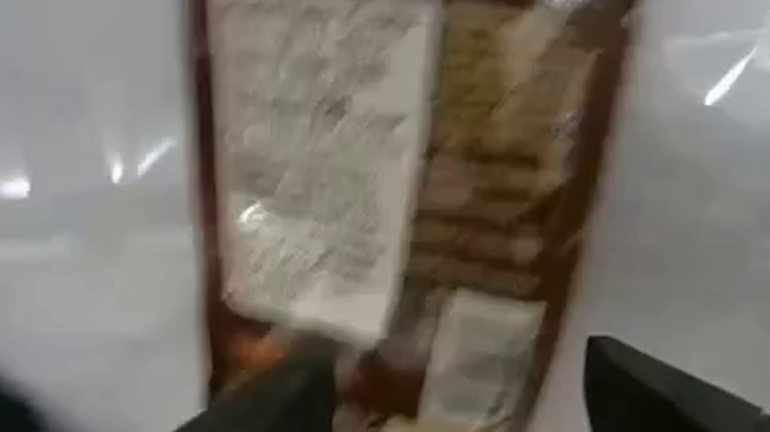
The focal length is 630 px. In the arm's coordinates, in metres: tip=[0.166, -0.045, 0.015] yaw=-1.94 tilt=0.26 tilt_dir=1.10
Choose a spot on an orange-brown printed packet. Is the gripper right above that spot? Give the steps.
Orange-brown printed packet: pixel (395, 236)
Going straight down, the gripper lands at: (489, 302)
Error right in the image: about -0.019 m
Error up in the image: about 0.014 m
Image right, in the arm's axes = (cos(yaw), sin(yaw)) = (cos(-1.94), sin(-1.94)) = (-0.361, -0.933)
Image up, in the arm's axes = (-sin(yaw), cos(yaw)) = (0.933, -0.361)
Move = error right * image right + error up * image up = -0.019 * (-0.361, -0.933) + 0.014 * (0.933, -0.361) = (0.020, 0.013) m
Target = tip + move = (0.166, -0.045) + (0.020, 0.013) = (0.186, -0.032) m
Distance to move = sqrt(0.020^2 + 0.013^2) = 0.024 m
Lined up (within 0.02 m)? 0.024 >= 0.02, so no
